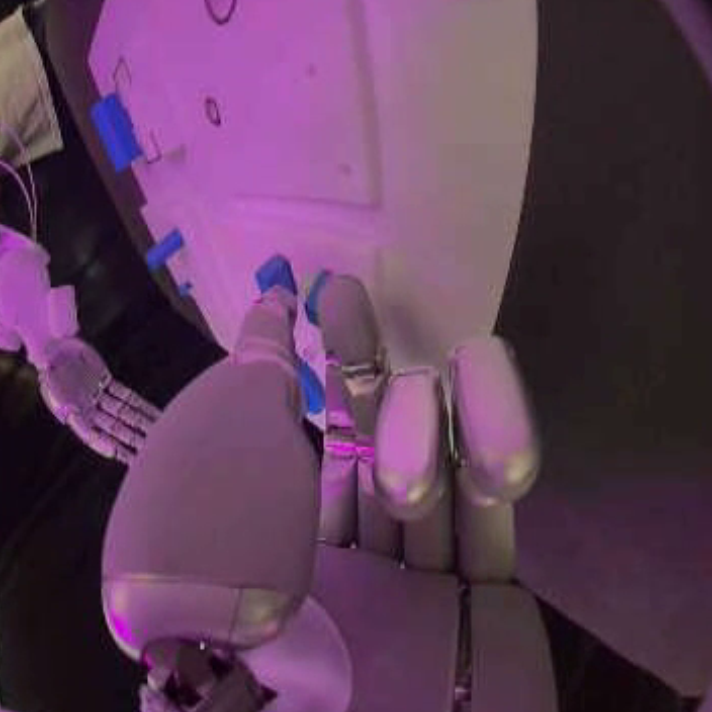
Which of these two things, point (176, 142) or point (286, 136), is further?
point (176, 142)

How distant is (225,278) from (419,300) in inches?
7.23

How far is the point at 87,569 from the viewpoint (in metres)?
0.456

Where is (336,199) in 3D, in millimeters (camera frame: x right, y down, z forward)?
(-6, -50, 103)

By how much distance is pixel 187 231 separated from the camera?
0.214 metres

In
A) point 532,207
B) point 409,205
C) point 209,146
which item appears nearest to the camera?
point 532,207

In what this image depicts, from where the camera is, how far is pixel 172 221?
0.725 ft

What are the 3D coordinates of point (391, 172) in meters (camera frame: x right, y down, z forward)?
(0.014, -0.053, 0.092)

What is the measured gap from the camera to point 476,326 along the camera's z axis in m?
0.108

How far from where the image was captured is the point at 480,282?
0.097m

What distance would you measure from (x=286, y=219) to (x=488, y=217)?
9.5cm

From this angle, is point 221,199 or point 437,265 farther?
point 221,199

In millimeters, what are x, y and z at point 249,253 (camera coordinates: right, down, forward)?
(-71, -57, 172)

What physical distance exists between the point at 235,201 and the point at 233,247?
4.0 cm

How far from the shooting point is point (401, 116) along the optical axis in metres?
0.077

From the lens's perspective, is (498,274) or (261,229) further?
(261,229)

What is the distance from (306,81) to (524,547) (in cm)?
26.8

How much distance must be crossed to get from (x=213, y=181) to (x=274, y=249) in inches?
2.33

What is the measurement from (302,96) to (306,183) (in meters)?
0.030

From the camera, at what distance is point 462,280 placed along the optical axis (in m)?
0.101

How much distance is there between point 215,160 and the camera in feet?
0.439

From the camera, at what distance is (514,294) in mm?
94

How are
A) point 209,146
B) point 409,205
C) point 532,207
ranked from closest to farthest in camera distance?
1. point 532,207
2. point 409,205
3. point 209,146
